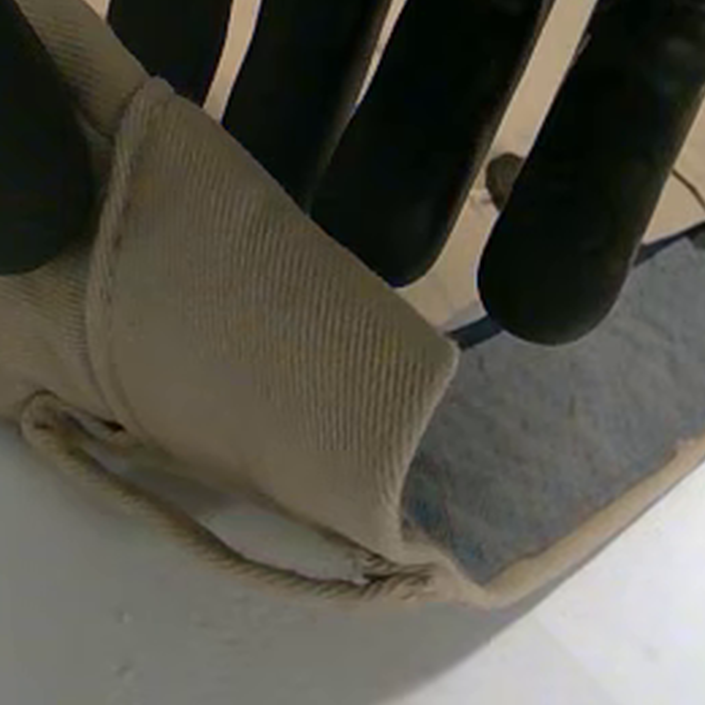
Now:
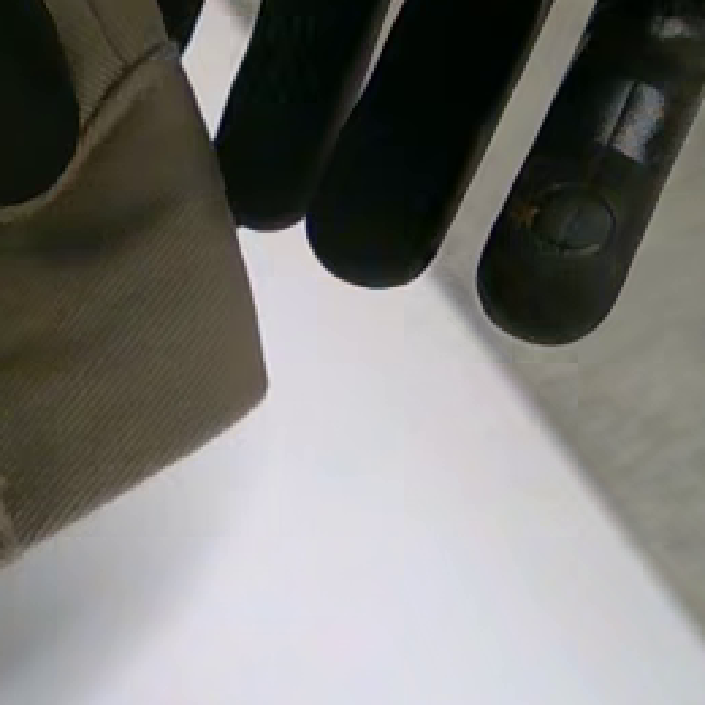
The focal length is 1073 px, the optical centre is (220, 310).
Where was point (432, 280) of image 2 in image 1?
out of view
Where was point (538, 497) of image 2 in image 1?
out of view
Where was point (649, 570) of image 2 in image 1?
out of view
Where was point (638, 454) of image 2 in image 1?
out of view
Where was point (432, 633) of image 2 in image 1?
out of view
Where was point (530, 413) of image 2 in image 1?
out of view
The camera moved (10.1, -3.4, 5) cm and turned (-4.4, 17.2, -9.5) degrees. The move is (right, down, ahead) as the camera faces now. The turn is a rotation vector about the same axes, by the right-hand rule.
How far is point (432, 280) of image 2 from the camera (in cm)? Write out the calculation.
Same point in image 1: out of view, so can't triangulate
Depth by eye ≈ 60.2 cm
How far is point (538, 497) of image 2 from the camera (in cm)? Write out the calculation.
Same point in image 1: out of view, so can't triangulate
Depth by eye ≈ 51.9 cm
